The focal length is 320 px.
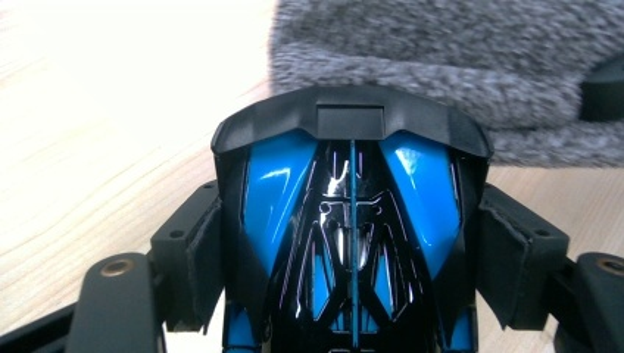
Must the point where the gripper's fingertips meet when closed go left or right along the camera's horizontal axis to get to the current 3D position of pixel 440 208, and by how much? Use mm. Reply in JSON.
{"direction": "right", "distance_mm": 20}

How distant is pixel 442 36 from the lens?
9.7 centimetres

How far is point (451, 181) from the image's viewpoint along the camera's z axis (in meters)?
0.074

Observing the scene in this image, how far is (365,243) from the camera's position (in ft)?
0.243

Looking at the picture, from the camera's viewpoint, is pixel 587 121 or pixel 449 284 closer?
pixel 449 284

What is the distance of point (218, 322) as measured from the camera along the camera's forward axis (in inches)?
5.65

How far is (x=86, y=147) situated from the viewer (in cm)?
19.5

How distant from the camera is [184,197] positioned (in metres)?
0.181

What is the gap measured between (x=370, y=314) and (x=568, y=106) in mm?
85

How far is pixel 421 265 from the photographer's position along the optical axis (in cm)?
7.3

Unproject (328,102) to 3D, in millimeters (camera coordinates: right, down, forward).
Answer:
(4, -18, 75)

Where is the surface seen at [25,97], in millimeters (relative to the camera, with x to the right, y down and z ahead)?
(-193, -53, 214)

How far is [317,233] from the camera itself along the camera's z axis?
0.245 feet

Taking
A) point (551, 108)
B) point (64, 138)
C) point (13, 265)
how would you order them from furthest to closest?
point (64, 138)
point (13, 265)
point (551, 108)

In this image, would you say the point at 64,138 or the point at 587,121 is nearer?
the point at 587,121

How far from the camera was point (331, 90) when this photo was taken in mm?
76

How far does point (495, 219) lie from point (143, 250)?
0.161 meters

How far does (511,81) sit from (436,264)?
61 millimetres

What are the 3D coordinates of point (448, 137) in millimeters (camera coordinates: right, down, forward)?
(31, -9, 73)

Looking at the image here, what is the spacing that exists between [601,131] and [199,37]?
257 mm

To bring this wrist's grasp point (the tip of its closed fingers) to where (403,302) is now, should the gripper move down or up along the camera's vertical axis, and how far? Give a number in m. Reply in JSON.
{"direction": "down", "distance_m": 0.022}

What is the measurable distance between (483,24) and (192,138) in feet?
0.552

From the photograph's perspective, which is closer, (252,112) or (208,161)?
(252,112)

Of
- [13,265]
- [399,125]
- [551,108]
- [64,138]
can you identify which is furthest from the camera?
[64,138]

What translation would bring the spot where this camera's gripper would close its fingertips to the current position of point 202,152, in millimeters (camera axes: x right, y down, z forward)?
(-78, -23, 84)

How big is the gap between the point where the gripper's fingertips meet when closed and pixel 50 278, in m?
0.150

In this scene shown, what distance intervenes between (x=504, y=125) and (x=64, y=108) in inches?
9.97
